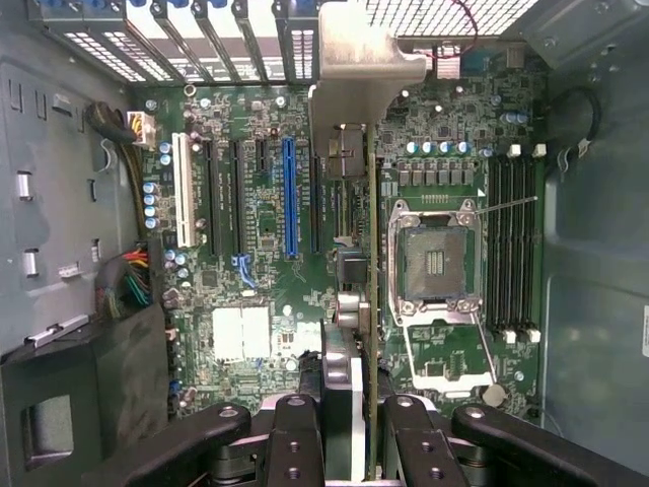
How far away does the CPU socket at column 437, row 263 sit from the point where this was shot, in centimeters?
Approximately 32.4 cm

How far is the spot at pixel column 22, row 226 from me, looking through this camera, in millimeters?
Approximately 193 mm

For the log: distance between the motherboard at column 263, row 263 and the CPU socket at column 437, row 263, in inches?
Approximately 5.6 in

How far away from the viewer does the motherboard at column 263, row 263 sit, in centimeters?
Approximately 32.1 cm

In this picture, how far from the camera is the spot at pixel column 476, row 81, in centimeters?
Approximately 31.4 cm

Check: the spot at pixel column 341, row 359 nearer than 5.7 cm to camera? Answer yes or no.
No

